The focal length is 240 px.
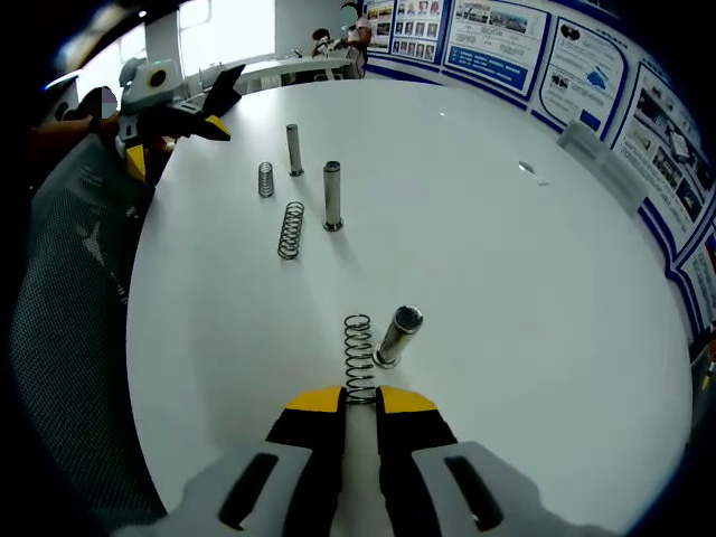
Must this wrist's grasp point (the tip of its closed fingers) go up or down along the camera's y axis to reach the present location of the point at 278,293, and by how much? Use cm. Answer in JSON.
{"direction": "up", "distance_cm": 4.9}

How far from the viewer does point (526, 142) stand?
0.440 metres

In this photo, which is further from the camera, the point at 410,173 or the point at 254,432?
the point at 410,173

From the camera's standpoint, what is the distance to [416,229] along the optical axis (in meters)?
0.200

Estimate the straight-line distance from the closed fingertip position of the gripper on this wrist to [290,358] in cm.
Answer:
5.0

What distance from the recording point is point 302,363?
132 mm

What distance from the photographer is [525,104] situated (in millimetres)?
1317

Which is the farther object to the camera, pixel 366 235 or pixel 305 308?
pixel 366 235

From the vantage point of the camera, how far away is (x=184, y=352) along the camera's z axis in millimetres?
124

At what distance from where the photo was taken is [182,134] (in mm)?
197

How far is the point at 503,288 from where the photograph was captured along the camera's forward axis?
17.3 centimetres

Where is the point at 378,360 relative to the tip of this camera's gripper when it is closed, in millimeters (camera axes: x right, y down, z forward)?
(6, -11, 9)

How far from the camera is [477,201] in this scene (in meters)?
0.236

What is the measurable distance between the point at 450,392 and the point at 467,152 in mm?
345

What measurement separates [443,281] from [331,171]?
11.3cm

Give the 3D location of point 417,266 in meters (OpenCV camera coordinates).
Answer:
(0.042, -0.007, 0.178)

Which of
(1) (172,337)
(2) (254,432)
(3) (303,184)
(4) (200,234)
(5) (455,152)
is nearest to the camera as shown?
(2) (254,432)

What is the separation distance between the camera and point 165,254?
168 millimetres

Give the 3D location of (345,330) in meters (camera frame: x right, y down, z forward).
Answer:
(-0.011, 0.035, 0.145)

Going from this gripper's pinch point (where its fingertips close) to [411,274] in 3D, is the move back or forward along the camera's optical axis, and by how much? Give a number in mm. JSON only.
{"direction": "forward", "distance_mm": 48}

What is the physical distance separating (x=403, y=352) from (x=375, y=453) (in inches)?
2.56

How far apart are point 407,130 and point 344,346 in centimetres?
35.8

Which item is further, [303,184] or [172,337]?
[303,184]

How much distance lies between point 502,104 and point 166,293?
8.708 feet

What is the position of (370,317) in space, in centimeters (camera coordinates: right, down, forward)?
(0.5, 2.7, 15.2)

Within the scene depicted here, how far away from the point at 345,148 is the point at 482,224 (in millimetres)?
197

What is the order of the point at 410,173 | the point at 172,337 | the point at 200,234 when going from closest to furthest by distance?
the point at 172,337 → the point at 200,234 → the point at 410,173
